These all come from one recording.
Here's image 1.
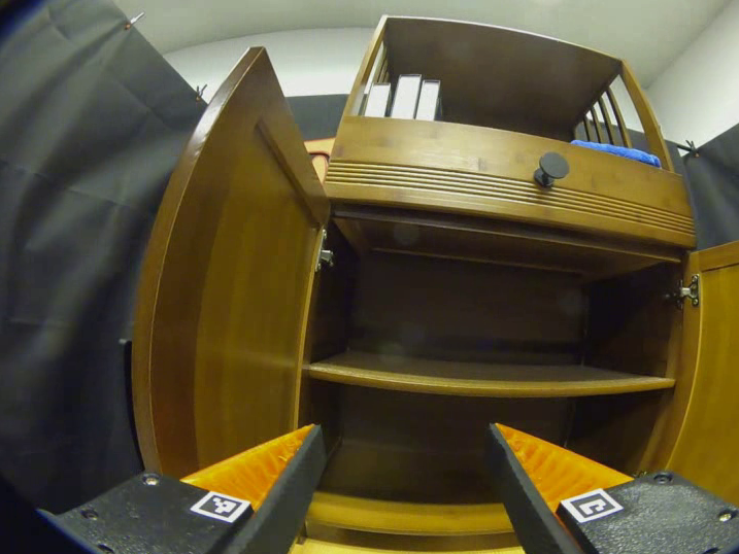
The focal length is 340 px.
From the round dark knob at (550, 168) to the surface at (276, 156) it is 0.337 meters.
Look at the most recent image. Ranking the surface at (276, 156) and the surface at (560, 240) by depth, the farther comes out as the surface at (560, 240).
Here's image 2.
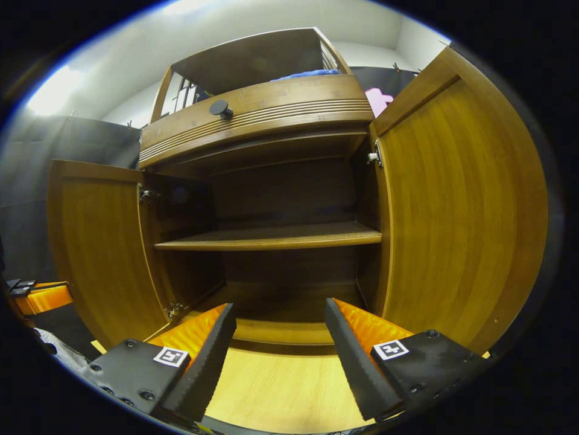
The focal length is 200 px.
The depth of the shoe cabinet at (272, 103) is 0.320 meters.
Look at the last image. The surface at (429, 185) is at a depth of 0.167 meters.
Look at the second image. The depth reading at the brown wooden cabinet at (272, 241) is 0.380 meters.
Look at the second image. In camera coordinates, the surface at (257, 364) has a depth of 0.360 meters.
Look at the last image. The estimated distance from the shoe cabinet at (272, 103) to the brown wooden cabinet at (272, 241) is 0.319 meters.
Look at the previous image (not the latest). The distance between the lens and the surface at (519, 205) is 0.385 meters.
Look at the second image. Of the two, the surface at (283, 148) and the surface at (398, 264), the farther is the surface at (283, 148).
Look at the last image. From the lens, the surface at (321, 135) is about 0.331 meters away.
